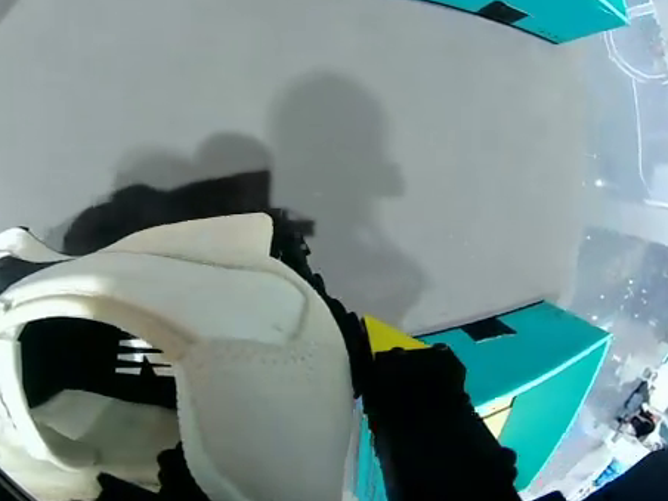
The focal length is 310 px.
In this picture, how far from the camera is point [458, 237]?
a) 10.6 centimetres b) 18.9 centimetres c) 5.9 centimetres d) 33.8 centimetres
d
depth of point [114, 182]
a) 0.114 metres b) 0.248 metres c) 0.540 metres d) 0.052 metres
b
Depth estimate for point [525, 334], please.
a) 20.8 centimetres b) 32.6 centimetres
b
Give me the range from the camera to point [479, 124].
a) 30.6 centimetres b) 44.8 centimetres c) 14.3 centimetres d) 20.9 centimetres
a
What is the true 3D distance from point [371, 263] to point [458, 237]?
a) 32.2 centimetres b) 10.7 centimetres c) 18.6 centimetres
b
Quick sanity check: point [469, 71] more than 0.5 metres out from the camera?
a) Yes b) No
b
